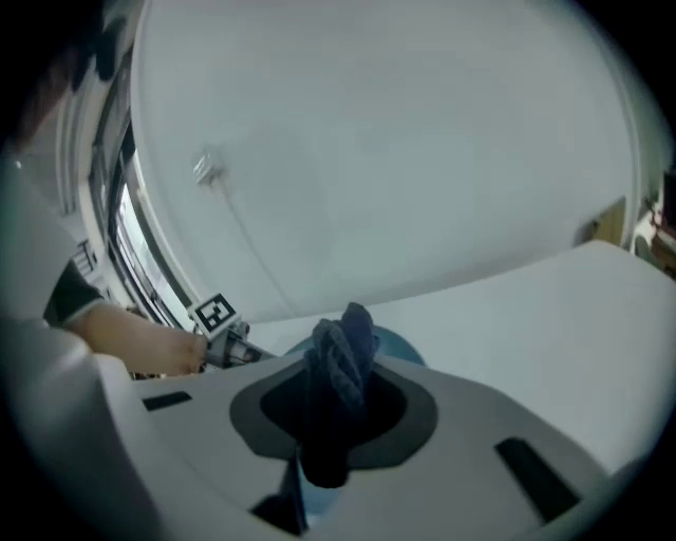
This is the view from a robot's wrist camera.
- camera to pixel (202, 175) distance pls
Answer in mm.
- 315 millimetres
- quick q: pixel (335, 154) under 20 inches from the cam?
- yep
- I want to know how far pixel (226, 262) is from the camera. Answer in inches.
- 18.1 inches
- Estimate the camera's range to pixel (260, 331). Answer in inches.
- 18.2 inches
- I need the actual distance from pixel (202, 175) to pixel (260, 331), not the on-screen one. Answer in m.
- 0.491 metres
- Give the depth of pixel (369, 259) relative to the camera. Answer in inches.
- 15.4 inches
